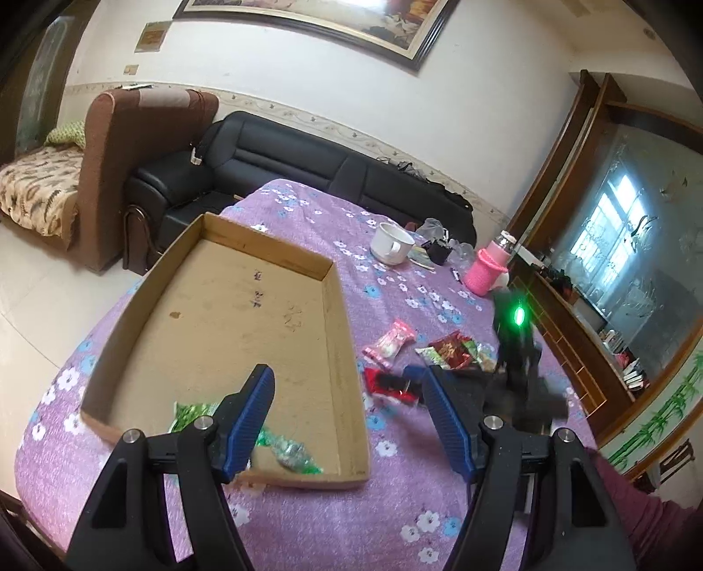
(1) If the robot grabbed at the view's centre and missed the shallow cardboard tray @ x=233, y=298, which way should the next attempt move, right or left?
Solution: Left
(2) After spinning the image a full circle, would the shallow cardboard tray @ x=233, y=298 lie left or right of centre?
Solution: Left
